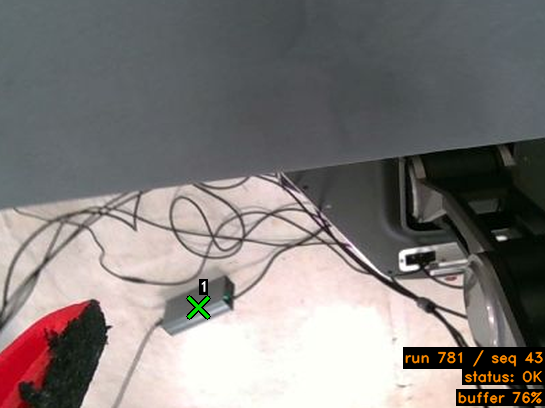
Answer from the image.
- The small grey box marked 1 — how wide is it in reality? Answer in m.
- 0.09 m
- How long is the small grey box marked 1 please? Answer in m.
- 0.22 m
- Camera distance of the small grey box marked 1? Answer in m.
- 1.37 m
